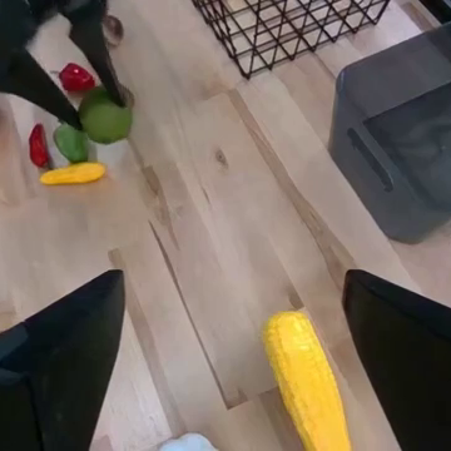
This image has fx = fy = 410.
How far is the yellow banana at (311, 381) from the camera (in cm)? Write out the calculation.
Real size ≈ 3.9 cm
Edge pixels: (280, 392), (334, 374)
Apparent size = sqrt((334 - 280)^2 + (392 - 374)^2) = 57 px
Distance from the camera = focal length * real size / apparent size = 410 * 3.9 / 57 = 28.1 cm
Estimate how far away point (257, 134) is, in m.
0.389
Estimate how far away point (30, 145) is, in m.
0.392
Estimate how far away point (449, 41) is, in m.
0.338
